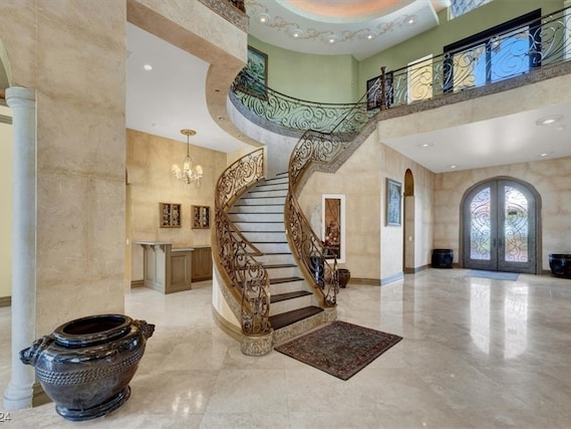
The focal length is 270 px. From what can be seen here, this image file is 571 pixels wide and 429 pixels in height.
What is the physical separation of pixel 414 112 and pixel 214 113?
4443 mm

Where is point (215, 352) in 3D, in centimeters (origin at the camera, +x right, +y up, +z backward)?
(-82, -160, -312)

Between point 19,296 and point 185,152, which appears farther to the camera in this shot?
point 185,152

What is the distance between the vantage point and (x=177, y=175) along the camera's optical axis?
654 centimetres

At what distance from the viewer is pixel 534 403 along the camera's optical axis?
90.2 inches

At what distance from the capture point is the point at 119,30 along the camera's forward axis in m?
2.56

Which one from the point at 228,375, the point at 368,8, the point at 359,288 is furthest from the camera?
the point at 368,8

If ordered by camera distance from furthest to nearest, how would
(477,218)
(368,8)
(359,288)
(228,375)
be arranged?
(477,218) → (368,8) → (359,288) → (228,375)

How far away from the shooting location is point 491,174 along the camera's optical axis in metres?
9.30

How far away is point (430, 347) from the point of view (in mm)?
3326

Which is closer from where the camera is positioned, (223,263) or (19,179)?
(19,179)

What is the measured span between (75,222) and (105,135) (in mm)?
836

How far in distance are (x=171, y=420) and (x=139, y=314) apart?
9.49ft

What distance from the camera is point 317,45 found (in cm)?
886

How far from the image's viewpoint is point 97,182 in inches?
94.8

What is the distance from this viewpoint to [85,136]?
234 centimetres

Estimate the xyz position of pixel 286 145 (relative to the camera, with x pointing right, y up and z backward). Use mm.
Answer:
(13, 2064, -8085)

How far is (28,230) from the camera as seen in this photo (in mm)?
2093

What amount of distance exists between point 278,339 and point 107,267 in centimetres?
209

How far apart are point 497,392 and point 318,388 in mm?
1537

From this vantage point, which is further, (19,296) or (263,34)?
(263,34)

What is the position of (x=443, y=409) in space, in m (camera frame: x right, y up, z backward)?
(1.24, -1.53, -2.19)

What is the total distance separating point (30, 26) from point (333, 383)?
3.98m
